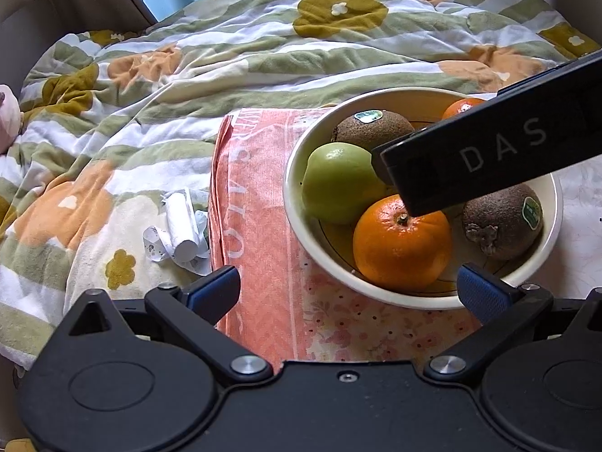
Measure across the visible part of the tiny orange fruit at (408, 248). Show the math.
Actual size ≈ 5.6 cm
Edge pixels: (355, 228), (447, 263)
Size in the image = √((447 − 355)² + (263 − 228)²) = 98 px
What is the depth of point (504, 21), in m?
0.762
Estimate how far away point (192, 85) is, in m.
0.698
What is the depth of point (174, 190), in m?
0.539
